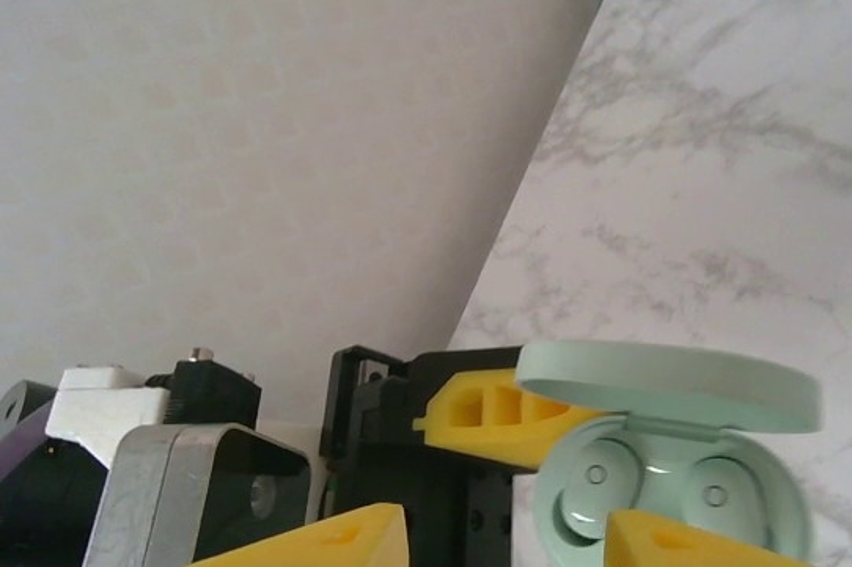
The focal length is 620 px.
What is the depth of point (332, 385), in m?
0.192
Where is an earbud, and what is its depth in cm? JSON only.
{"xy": [725, 504], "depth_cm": 12.1}
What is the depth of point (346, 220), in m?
0.707
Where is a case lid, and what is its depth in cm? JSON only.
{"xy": [697, 387], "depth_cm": 10.4}
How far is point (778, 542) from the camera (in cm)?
11.9
